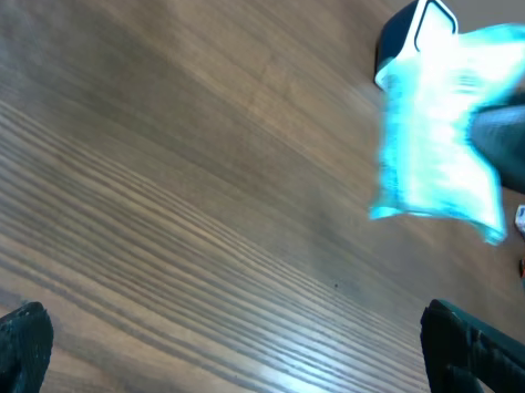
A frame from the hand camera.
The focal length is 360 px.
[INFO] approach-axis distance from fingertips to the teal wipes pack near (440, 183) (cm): 12
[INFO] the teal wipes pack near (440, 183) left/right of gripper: right
